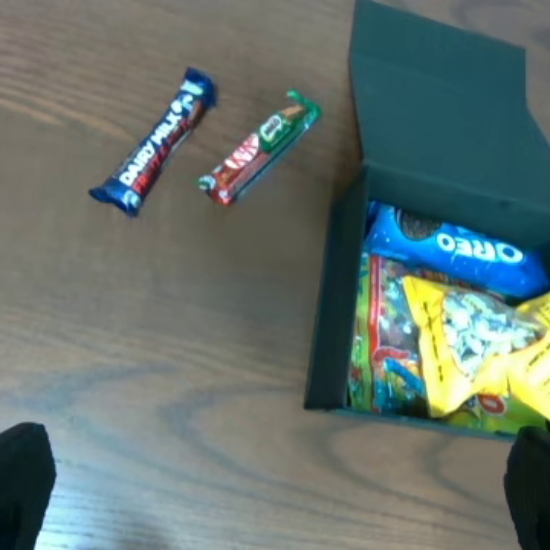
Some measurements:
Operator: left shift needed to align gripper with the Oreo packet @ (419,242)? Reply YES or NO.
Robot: NO
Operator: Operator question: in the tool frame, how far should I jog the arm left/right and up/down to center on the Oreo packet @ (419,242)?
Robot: right 0.116 m, down 0.080 m
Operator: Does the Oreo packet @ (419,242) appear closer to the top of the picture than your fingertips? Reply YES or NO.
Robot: YES
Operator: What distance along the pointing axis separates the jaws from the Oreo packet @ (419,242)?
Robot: ~0.302 m
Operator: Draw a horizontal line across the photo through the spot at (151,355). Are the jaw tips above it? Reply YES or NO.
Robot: NO
